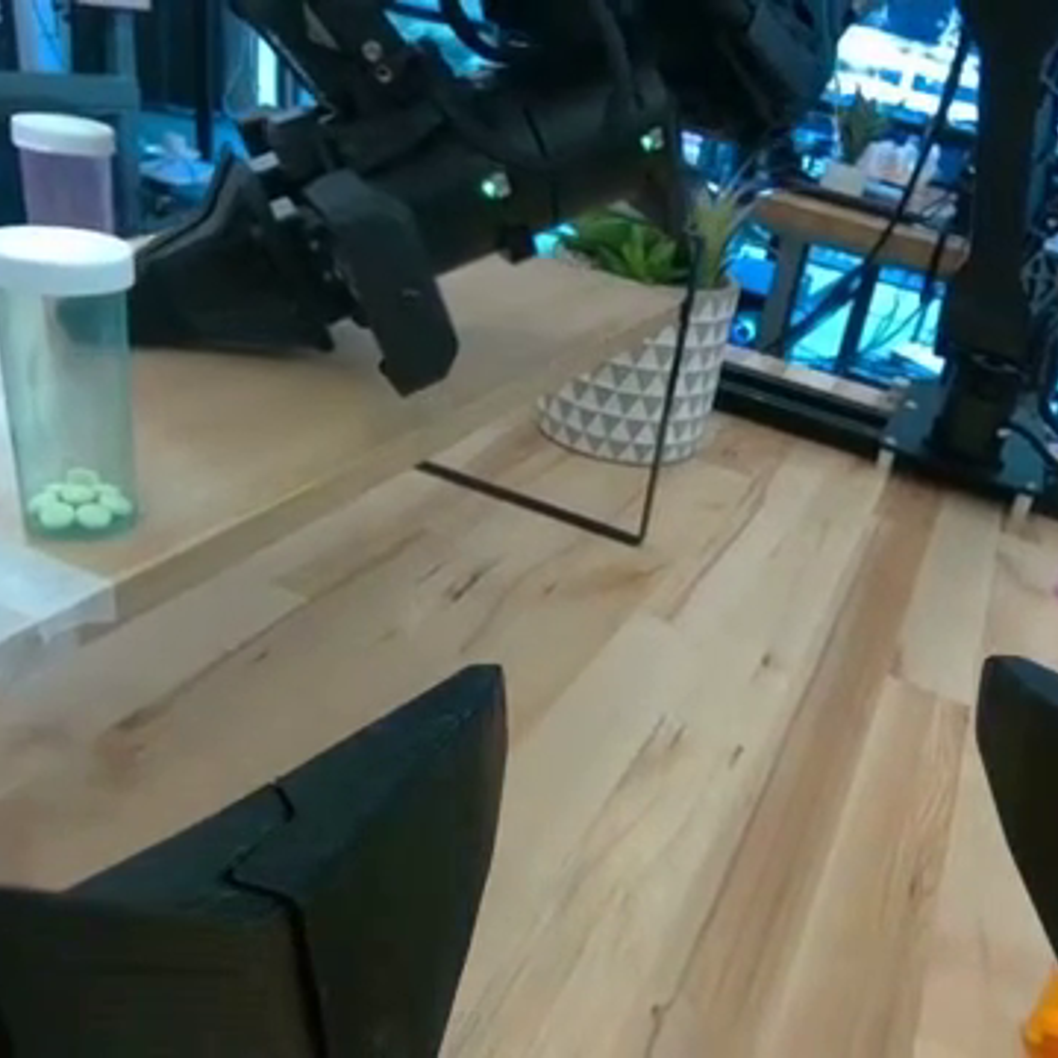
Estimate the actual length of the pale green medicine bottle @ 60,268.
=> About 6.5 cm, I think.
